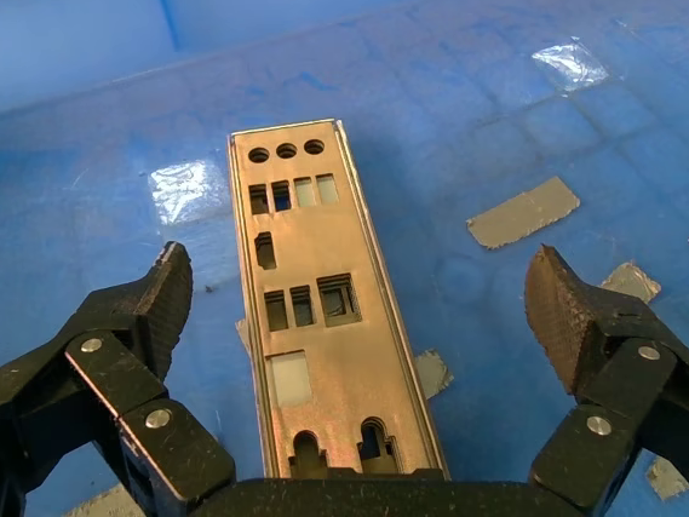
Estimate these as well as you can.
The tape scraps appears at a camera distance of 21 cm.
